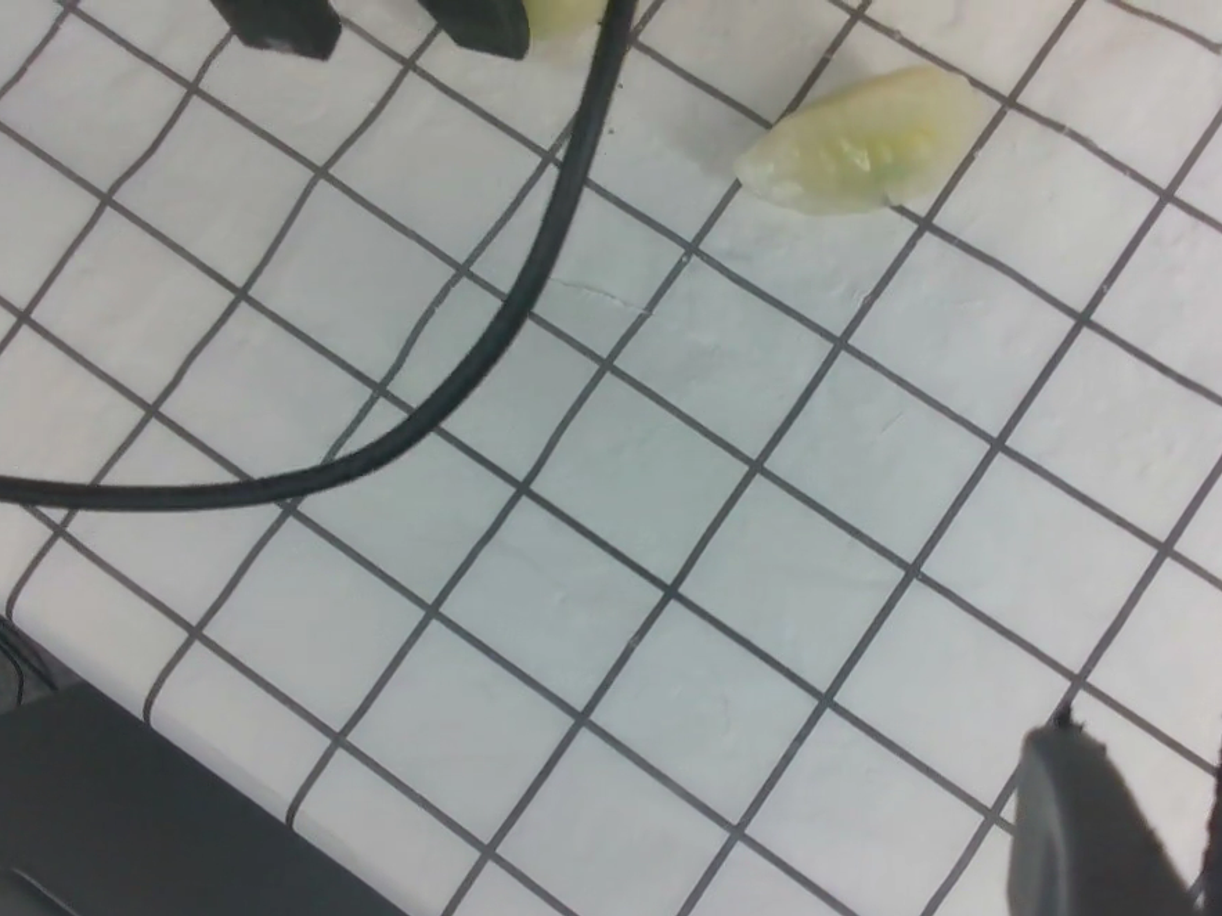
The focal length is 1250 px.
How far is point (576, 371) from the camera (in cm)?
33.7
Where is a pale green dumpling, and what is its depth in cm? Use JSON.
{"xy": [864, 150], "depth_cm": 32.2}
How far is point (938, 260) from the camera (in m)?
0.334
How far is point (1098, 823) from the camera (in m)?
0.093
